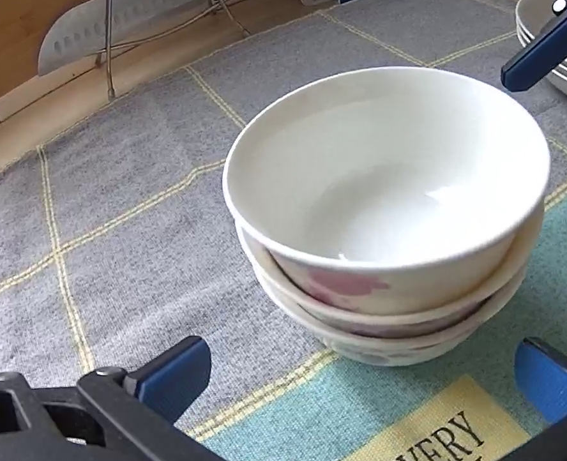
Camera-to-spot at (500, 438) range? Answer in a sentence. -> The spot at (500, 438) sits about 162 millimetres away.
From where this photo was taken, how far away is the spot at (285, 407)? Answer in a sentence. -> That's 192 millimetres.
Does the spot at (389, 323) or the spot at (73, 249) sit farther from the camera? Answer in a sentence. -> The spot at (73, 249) is farther.
Estimate the distance from the camera to the spot at (305, 60). Tell me briefly. -> Looks like 383 millimetres.
camera to the spot at (99, 292) distance pls
Tell me briefly. -> 254 millimetres.
In the actual world, the spot at (305, 60) is how far from the spot at (99, 292)? Tell me briefly. -> Best guess: 249 millimetres.
Could you work out the distance between the spot at (389, 323) and the spot at (500, 438)? Tell me briefly. -> Roughly 84 millimetres in a straight line.
